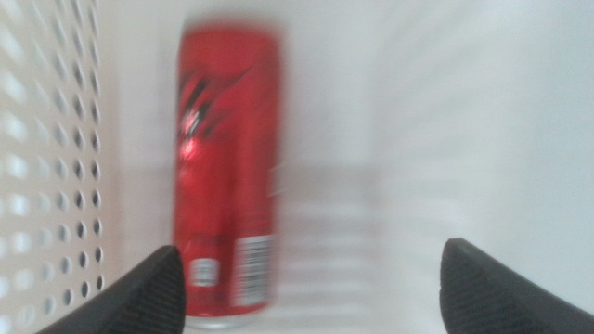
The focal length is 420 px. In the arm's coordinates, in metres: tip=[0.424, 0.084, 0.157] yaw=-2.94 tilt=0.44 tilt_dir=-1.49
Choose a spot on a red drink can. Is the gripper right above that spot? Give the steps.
Red drink can: at (227, 176)
Spot straight below the gripper: (294, 226)
Offset right in the picture ≈ -0.033 m
Offset up in the picture ≈ 0.030 m
Picture right, in the arm's axes = (cos(yaw), sin(yaw)) = (cos(-2.94), sin(-2.94)) = (-0.980, -0.200)
Picture up, in the arm's axes = (-sin(yaw), cos(yaw)) = (0.200, -0.980)
Move = offset right * picture right + offset up * picture up = -0.033 * (-0.980, -0.200) + 0.030 * (0.200, -0.980) = (0.038, -0.023) m
New position = tip + move = (0.424, 0.084) + (0.038, -0.023) = (0.462, 0.061) m
Length of the move = sqrt(0.038^2 + (-0.023)^2) = 0.044 m
Lined up (within 0.02 m)? 0.044 >= 0.02, so no
